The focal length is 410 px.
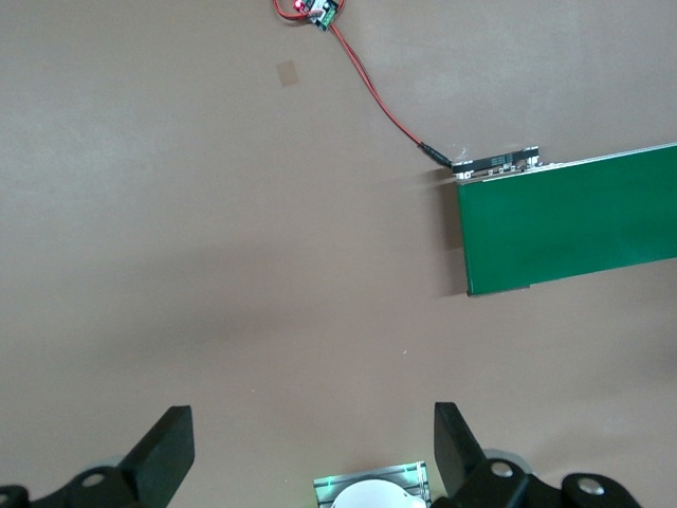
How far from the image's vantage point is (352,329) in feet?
2.071

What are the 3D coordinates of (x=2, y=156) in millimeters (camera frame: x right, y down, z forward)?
(-460, -139, 552)

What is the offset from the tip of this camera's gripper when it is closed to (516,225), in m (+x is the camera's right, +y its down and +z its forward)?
(0.236, -0.104, 0.362)

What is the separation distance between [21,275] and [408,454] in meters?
0.665

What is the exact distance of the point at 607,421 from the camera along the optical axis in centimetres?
68.3

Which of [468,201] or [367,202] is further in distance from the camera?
[367,202]

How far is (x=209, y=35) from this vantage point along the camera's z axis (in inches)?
20.58

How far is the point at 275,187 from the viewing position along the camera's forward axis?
0.575 meters

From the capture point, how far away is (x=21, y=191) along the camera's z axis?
0.564 meters

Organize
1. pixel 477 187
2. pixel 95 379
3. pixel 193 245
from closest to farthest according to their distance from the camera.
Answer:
pixel 477 187 → pixel 193 245 → pixel 95 379

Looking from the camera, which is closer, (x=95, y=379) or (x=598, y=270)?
(x=598, y=270)

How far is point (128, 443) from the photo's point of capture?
2.202 feet

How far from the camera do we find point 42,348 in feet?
2.047

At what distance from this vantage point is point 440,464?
0.465ft

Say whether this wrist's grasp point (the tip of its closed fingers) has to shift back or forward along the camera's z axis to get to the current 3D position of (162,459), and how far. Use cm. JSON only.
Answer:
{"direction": "back", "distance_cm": 4.1}

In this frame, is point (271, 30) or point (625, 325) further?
point (625, 325)

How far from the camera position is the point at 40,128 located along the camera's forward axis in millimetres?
545

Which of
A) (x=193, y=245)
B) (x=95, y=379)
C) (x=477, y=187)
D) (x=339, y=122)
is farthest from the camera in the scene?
(x=95, y=379)

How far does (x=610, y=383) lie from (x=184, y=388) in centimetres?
69.1

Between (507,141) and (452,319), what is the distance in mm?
271

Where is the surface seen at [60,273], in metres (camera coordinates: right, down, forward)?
(-0.412, 0.022, 0.596)

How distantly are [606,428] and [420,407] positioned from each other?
322 mm

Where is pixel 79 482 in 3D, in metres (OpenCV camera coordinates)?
(-0.066, 0.056, 0.102)

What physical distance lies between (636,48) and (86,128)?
74.2 centimetres

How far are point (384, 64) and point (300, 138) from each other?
0.146 metres

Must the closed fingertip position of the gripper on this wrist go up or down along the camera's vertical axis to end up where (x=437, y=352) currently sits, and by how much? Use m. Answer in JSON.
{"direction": "down", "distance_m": 0.086}

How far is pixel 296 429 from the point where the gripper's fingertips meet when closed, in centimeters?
55.8
